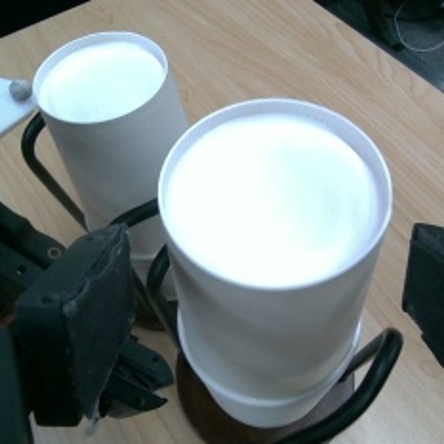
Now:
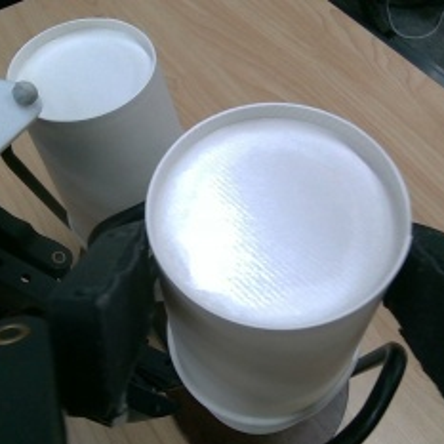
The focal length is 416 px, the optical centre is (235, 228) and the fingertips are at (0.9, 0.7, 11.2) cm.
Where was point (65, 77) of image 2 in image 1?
[83, 86]
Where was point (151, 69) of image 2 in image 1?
[163, 76]
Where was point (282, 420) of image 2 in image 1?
[285, 401]
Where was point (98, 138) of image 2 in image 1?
[110, 139]
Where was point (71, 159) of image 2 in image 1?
[86, 160]
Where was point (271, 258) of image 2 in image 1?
[267, 233]
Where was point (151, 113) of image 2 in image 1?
[162, 118]
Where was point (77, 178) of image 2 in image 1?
[91, 178]
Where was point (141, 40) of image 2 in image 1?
[154, 51]
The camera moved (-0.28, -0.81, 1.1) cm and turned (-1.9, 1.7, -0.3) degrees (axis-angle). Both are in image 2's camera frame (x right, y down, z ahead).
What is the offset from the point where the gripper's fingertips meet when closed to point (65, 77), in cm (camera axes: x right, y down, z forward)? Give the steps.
Match in image 1: (83, 86)
Lens distortion: small
Without the rotation = (83, 86) rotated by (1.9, -1.7, 0.3) degrees = (68, 68)
Parallax in y = 68 - 77 = -9 px, too small to triangulate
Estimated depth ≈ 15.2 cm
Right of the camera = (x - centre x) × depth / focal length = (65 - 235) × 15.2 / 416 = -6.2 cm
Down from the camera = (y - centre y) × depth / focal length = (77 - 228) × 15.2 / 416 = -5.5 cm
From the fingertips = (right, down, depth) - fingertips = (-6.2, -5.5, 15.2) - (0.9, 0.7, 11.2) = (-7.1, -6.2, 4.0) cm
Between the fingers? no
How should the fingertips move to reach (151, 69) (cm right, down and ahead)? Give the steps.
Match in image 1: (163, 76)
Lens distortion: small
Without the rotation = (163, 76) rotated by (1.9, -1.7, 0.3) degrees = (150, 59)
Parallax in y = 59 - 69 = -10 px
Pixels from centre = 59 - 228 = -169 px
Depth = (focal length × move down - pixels from centre × move ahead) / parallax = (416 × (-0.81) - (-169) × 1.1) / (-10) = (-336.96 - (-185.9)) / (-10) = -151.06 / (-10) = 15.1 cm
Right of the camera = (x - centre x) × depth / focal length = (151 - 235) × 15.1 / 416 = -3.0 cm
Down from the camera = (y - centre y) × depth / focal length = (69 - 228) × 15.1 / 416 = -5.8 cm
From the fingertips = (right, down, depth) - fingertips = (-3.0, -5.8, 15.1) - (0.9, 0.7, 11.2) = (-3.9, -6.5, 3.9) cm
Between the fingers? no
